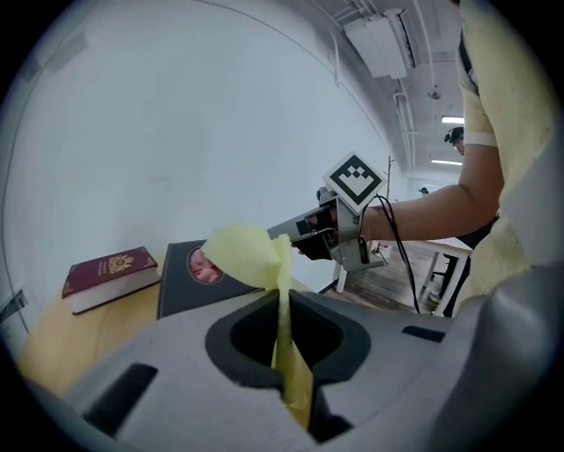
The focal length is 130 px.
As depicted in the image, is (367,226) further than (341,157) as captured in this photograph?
No

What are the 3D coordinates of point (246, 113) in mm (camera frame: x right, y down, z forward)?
(-157, -503, 485)

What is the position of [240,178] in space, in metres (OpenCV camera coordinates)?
(-0.175, -0.198, 0.536)

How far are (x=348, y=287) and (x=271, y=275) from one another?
1540 millimetres

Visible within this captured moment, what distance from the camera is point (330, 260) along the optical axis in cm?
116.4

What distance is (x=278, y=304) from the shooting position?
9.0cm

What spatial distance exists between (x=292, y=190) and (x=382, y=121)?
2498mm

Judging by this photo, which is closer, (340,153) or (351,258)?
(351,258)

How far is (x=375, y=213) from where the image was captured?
0.184 m

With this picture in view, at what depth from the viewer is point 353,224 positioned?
153 millimetres

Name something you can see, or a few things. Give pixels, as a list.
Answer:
- box (177, 285)
- cloth (242, 257)

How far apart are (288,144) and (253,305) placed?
2.459ft

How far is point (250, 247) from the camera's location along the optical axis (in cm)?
10.3

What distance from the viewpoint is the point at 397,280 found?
1.338 meters

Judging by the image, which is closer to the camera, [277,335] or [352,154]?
[277,335]

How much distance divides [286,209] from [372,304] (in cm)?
125.5

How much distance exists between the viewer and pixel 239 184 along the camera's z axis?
1.769 feet

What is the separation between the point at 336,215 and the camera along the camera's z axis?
171mm
